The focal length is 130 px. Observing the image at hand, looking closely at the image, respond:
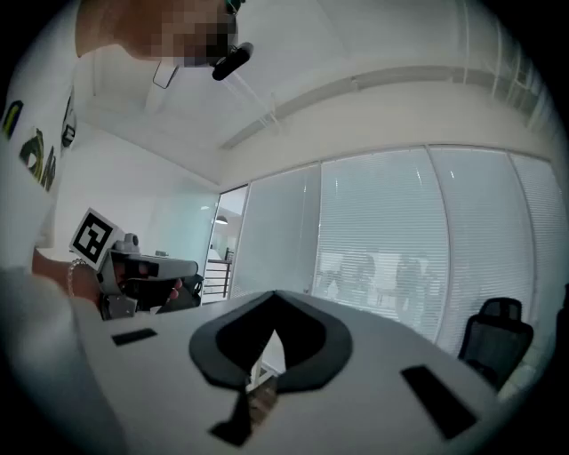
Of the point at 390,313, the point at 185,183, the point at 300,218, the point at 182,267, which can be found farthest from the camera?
the point at 185,183

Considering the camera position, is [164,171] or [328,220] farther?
[164,171]

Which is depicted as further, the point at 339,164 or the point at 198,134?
the point at 198,134

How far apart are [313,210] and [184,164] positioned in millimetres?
2501

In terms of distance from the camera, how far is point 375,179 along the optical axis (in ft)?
3.499

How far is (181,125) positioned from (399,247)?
3.718 m

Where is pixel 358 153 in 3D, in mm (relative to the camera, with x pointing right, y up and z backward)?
(787, 772, -1202)

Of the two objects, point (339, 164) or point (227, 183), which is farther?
point (227, 183)

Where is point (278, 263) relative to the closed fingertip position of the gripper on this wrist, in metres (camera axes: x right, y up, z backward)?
(-0.047, -0.344, -1.307)

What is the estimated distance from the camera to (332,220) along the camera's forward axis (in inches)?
47.75

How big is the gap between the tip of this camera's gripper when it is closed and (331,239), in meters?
1.164

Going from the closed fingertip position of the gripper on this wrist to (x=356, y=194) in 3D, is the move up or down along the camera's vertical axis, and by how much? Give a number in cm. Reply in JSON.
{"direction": "up", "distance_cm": 35.6}

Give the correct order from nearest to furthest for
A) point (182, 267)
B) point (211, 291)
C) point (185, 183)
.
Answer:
point (182, 267)
point (185, 183)
point (211, 291)

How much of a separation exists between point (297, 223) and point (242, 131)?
7.427ft

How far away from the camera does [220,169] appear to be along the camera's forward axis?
2604 millimetres

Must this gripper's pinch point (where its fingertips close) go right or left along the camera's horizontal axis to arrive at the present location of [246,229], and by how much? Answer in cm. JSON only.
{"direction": "left", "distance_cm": 50.3}

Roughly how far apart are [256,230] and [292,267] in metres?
0.681

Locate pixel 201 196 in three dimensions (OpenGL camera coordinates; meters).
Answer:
(-1.518, 0.551, -2.223)

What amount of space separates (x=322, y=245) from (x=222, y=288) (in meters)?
2.417

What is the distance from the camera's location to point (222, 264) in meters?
2.624

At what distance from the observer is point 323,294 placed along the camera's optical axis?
1.089m

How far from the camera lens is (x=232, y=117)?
6.305 feet

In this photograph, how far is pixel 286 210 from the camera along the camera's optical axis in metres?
1.532

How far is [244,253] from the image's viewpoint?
5.635 ft

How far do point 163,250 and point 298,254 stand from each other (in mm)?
2117

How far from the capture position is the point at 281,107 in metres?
1.856

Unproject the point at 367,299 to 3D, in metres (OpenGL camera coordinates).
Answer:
(0.664, -0.574, -0.888)
